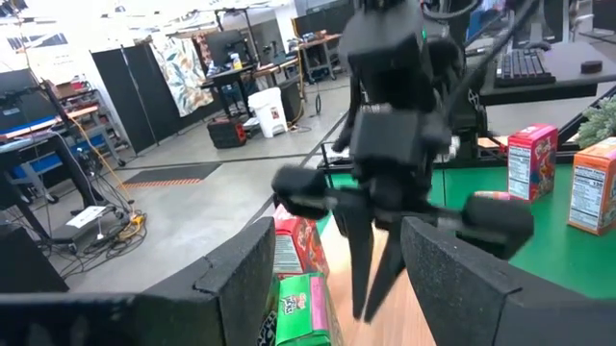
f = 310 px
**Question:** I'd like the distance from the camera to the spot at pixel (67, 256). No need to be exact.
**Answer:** 272 centimeters.

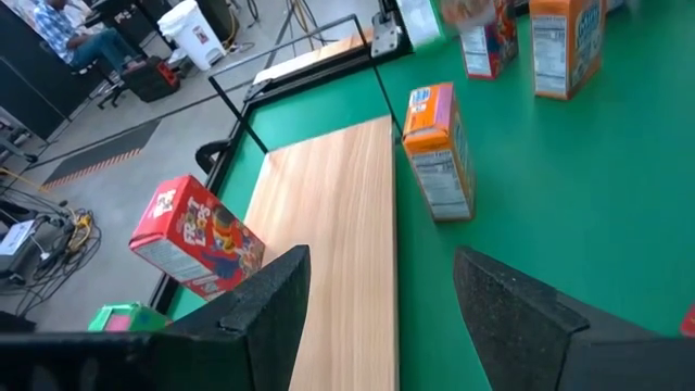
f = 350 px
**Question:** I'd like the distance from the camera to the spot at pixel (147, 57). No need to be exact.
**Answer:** 390 centimeters.

